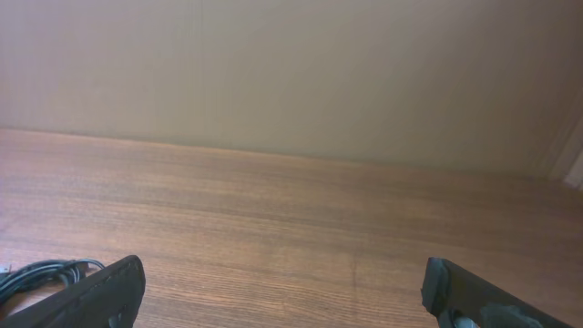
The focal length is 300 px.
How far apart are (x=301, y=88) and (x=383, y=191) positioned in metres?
0.25

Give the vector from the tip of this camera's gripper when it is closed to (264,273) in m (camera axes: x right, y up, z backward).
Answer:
(-0.027, -0.090, -0.238)

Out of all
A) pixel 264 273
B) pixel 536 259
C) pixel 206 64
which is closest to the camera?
pixel 264 273

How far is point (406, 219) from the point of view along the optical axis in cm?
44.9

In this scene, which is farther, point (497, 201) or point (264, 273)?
point (497, 201)

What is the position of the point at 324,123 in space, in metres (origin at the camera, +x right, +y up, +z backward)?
(0.075, 0.083, -0.615)

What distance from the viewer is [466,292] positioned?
0.08 meters

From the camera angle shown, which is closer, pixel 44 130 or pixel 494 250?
pixel 494 250

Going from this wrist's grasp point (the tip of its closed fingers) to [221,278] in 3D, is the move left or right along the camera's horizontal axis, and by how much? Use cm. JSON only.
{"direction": "left", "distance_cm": 7.3}

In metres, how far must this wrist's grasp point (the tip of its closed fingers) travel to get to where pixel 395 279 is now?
0.29

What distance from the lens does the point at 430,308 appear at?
95 millimetres

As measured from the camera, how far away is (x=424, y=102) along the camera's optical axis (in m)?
0.58

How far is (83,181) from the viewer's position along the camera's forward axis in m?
0.48

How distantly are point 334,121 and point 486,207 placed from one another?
31.1cm

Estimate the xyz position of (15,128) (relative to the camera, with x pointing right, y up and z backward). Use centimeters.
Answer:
(-62.7, 8.1, -67.0)

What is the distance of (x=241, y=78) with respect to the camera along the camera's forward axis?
0.59 m

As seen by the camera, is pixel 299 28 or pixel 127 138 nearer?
pixel 299 28

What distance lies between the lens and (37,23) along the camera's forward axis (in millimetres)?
578

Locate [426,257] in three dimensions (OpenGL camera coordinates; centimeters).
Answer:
(17.6, -12.0, -37.4)

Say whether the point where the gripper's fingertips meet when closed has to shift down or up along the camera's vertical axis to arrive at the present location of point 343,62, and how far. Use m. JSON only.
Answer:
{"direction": "up", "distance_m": 0.227}

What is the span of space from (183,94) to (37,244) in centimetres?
36.7

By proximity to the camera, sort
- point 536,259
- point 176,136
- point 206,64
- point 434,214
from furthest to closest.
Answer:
point 176,136 → point 206,64 → point 434,214 → point 536,259

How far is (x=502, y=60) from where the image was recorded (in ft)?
1.76

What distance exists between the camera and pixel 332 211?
453 millimetres

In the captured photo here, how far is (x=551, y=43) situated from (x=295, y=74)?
17.97 inches

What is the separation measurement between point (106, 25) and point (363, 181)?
0.58m

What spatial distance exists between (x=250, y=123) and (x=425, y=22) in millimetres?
380
